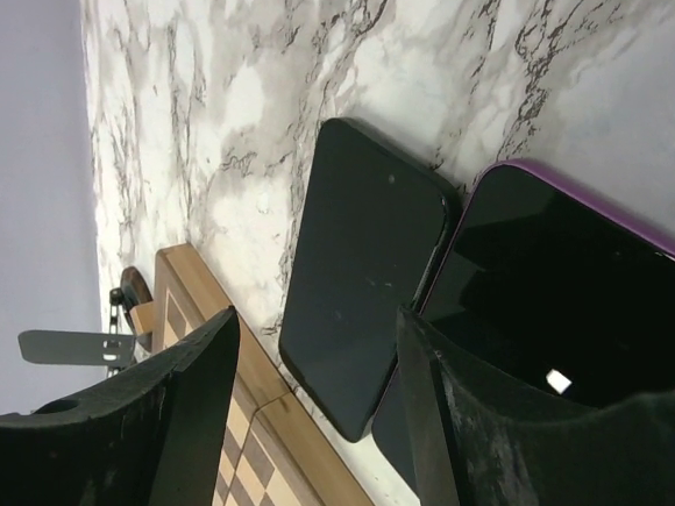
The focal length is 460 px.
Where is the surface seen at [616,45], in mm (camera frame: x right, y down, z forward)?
(67, -50, 109)

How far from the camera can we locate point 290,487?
0.810ft

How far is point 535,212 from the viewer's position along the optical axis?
12.3 cm

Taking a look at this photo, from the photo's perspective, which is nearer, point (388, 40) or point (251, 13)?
point (388, 40)

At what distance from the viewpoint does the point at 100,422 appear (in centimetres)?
6.5

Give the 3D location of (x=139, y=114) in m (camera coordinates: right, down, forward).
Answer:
(-0.158, -0.110, 0.362)

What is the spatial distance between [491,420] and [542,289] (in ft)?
0.246

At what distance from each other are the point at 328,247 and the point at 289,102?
0.229 ft

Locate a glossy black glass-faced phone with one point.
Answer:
(362, 273)

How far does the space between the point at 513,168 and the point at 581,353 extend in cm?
5.3

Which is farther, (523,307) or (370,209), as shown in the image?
(370,209)

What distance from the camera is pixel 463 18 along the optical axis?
0.137 meters

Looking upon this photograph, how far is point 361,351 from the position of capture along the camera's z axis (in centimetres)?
20.0

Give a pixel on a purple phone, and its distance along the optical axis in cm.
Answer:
(565, 292), 12.1 cm

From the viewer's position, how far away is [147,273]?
443 mm

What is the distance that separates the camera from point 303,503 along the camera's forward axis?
24.0 centimetres

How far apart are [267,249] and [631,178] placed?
183mm

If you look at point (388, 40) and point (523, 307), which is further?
point (388, 40)

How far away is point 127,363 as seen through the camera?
465mm

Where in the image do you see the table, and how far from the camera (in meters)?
(250,83), 0.230 meters
